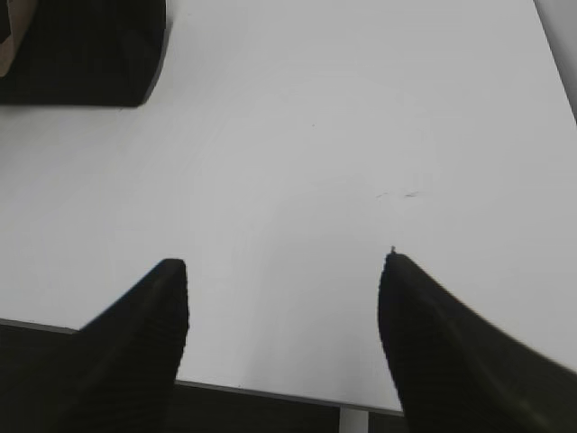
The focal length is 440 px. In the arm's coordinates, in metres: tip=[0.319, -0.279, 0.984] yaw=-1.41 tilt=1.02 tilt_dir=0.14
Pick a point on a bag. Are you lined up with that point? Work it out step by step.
Bag: at (81, 49)
Spot straight below the gripper: (269, 415)
Gap right in the image ~ -0.175 m
Gap up in the image ~ 0.301 m
Image right, in the arm's axes = (cos(yaw), sin(yaw)) = (cos(-1.41), sin(-1.41)) = (0.160, -0.987)
Image up, in the arm's axes = (-sin(yaw), cos(yaw)) = (0.987, 0.160)
Move = gap right * image right + gap up * image up = -0.175 * (0.160, -0.987) + 0.301 * (0.987, 0.160) = (0.269, 0.221) m
New position = tip + move = (0.319, -0.279) + (0.269, 0.221) = (0.588, -0.058) m
Length of the move = sqrt(0.269**2 + 0.221**2) = 0.348 m
Lined up (within 0.02 m)? 0.348 >= 0.02, so no
